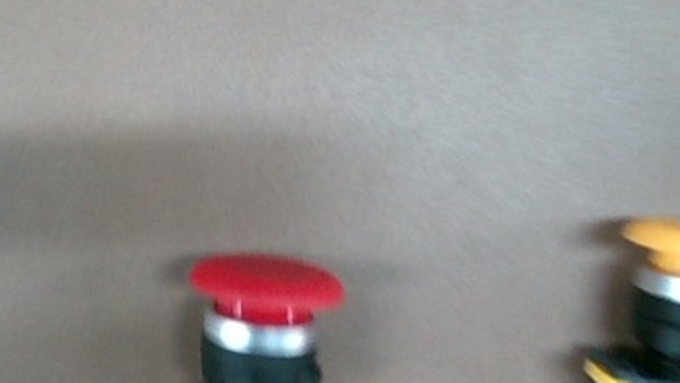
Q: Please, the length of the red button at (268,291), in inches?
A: 1.4 in.
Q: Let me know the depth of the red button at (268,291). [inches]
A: 7.5 in.
